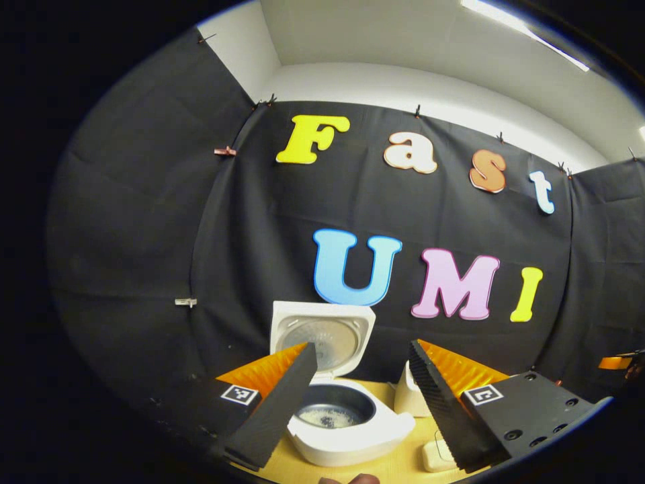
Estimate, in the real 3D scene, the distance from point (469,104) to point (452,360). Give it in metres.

1.477 metres

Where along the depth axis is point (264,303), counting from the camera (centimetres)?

80.6 centimetres

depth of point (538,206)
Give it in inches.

25.4 inches

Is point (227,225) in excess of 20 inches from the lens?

yes

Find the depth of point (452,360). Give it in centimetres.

9.3 centimetres

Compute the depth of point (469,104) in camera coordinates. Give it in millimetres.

807 millimetres

